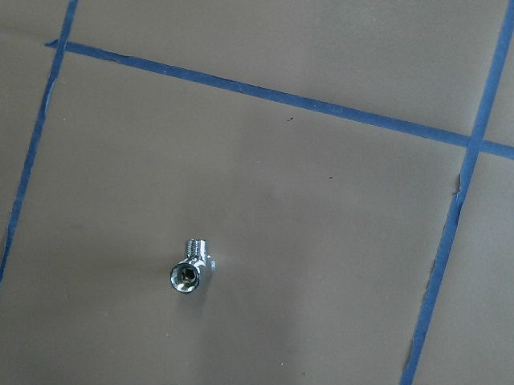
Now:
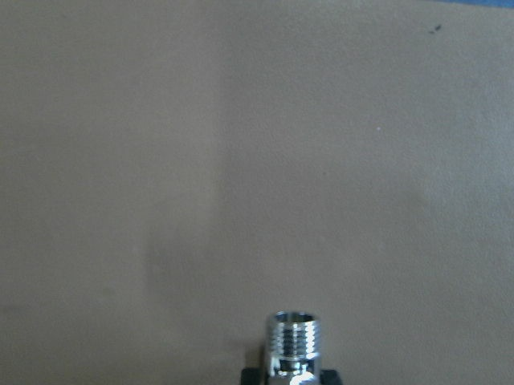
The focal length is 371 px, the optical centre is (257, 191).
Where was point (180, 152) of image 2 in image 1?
[166, 161]
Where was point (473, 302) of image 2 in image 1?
[290, 247]
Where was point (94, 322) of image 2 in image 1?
[116, 236]
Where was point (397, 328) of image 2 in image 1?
[255, 255]
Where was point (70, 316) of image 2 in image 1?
[105, 232]
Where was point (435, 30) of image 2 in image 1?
[290, 119]
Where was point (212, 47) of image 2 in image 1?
[188, 113]
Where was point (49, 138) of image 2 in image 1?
[106, 146]
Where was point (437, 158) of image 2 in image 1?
[282, 178]
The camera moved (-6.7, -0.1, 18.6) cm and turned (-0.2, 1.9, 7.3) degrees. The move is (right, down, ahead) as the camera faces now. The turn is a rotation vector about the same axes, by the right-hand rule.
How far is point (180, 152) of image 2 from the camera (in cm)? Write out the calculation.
Same point in image 1: (166, 161)
Lens distortion: small
Corrected for the turn = (166, 161) rotated by (0.2, -1.9, -7.3) degrees = (150, 172)
Parallax in x = 150 - 180 = -30 px
Pixels from centre = 150 - 257 = -107 px
Depth = (focal length · move right - pixels from centre · move ahead) / parallax = (371 · (-6.7) - (-107) · 18.6) / (-30) = (-2485.7 - (-1990.2)) / (-30) = -495.5 / (-30) = 16.5 cm
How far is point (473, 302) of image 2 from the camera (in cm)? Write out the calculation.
Same point in image 1: (290, 247)
Lens distortion: small
Corrected for the turn = (290, 247) rotated by (0.2, -1.9, -7.3) degrees = (284, 242)
Parallax in x = 284 - 473 = -189 px
Pixels from centre = 284 - 257 = 27 px
Depth = (focal length · move right - pixels from centre · move ahead) / parallax = (371 · (-6.7) - 27 · 18.6) / (-189) = (-2485.7 - 502.2) / (-189) = -2987.9 / (-189) = 15.8 cm
